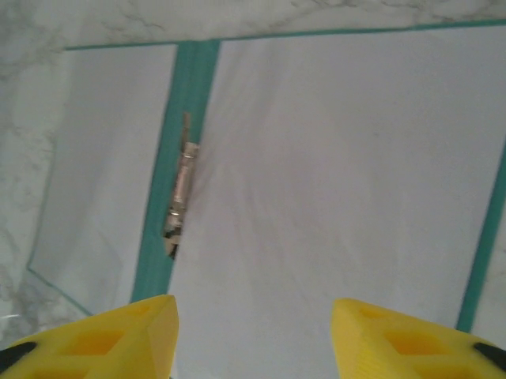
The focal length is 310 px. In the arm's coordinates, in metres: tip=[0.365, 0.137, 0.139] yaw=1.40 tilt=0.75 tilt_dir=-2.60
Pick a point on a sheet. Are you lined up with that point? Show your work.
Sheet: at (346, 166)
Spot straight below the gripper: (356, 268)
Error right in the picture ≈ -0.004 m
Error up in the picture ≈ 0.067 m
Picture right, in the arm's axes = (cos(yaw), sin(yaw)) = (cos(1.40), sin(1.40)) = (0.170, 0.985)
Picture up, in the arm's axes = (-sin(yaw), cos(yaw)) = (-0.985, 0.170)
Move = error right * picture right + error up * picture up = -0.004 * (0.170, 0.985) + 0.067 * (-0.985, 0.170) = (-0.067, 0.007) m
New position = tip + move = (0.365, 0.137) + (-0.067, 0.007) = (0.298, 0.144) m
Length of the move = sqrt((-0.067)^2 + 0.007^2) = 0.067 m
Lined up (within 0.02 m)? 0.067 >= 0.02, so no
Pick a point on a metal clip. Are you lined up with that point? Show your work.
Metal clip: at (172, 229)
Spot straight below the gripper: (356, 268)
Error right in the picture ≈ -0.160 m
Error up in the picture ≈ 0.024 m
Picture right, in the arm's axes = (cos(yaw), sin(yaw)) = (cos(1.40), sin(1.40)) = (0.170, 0.985)
Picture up, in the arm's axes = (-sin(yaw), cos(yaw)) = (-0.985, 0.170)
Move = error right * picture right + error up * picture up = -0.160 * (0.170, 0.985) + 0.024 * (-0.985, 0.170) = (-0.051, -0.154) m
New position = tip + move = (0.365, 0.137) + (-0.051, -0.154) = (0.314, -0.017) m
Length of the move = sqrt((-0.051)^2 + (-0.154)^2) = 0.162 m
Lined up (within 0.02 m)? 0.162 >= 0.02, so no
